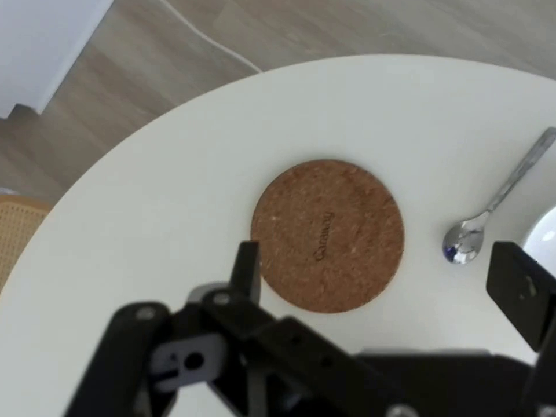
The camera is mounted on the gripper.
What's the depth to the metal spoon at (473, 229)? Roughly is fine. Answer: 46 cm or so.
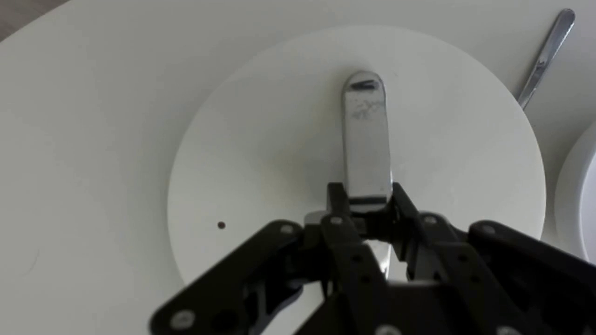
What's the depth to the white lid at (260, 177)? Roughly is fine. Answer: 18 cm or so.
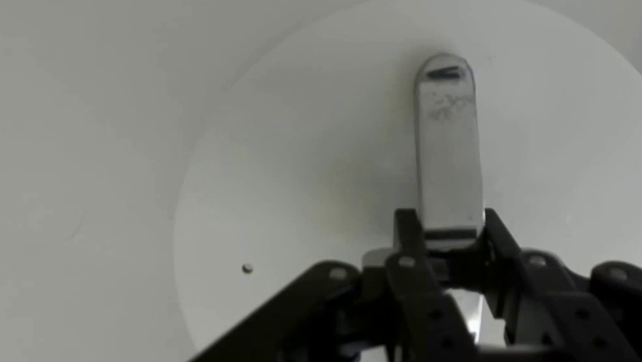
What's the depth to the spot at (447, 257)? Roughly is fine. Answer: 15 cm or so.
